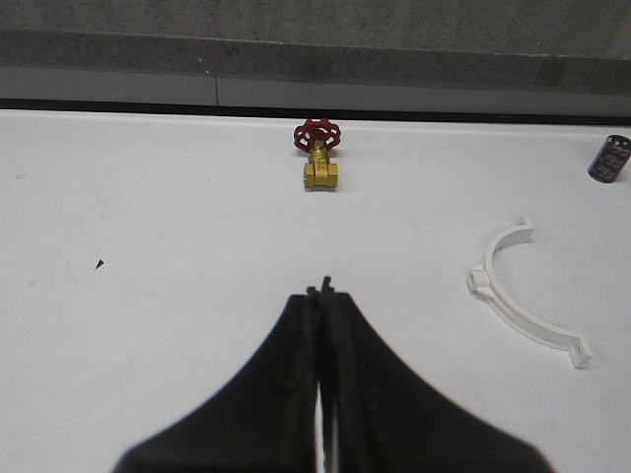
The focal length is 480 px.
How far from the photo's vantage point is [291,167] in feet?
1.740

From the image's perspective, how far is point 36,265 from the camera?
1.345 feet

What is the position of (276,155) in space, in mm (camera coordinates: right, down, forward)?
(-45, -67, 544)

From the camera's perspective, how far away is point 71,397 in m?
0.333

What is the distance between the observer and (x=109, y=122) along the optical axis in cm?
56.2

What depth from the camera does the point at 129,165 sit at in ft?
1.680

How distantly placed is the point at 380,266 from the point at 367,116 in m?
0.242

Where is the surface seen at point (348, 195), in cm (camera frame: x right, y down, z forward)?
(3.4, -2.0, 50.4)

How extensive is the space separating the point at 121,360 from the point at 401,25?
47.3 centimetres

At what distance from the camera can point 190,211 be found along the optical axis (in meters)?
0.469

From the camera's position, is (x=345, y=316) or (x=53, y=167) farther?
(x=53, y=167)

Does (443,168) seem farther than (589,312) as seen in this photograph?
Yes

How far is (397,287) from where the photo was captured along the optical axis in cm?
42.2

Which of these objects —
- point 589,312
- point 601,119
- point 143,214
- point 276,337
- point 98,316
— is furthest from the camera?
point 601,119

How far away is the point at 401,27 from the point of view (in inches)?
22.83

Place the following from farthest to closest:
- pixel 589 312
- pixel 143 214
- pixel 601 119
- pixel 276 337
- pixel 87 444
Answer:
pixel 601 119
pixel 143 214
pixel 589 312
pixel 87 444
pixel 276 337

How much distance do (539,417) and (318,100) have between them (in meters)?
0.404

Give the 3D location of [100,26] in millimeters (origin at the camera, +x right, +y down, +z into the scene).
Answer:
(-228, -199, 515)

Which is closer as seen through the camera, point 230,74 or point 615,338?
point 615,338

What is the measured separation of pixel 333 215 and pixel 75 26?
1.102ft

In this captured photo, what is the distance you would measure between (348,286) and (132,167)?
264 millimetres

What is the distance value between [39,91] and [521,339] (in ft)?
1.855

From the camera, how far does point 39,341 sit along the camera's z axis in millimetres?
361
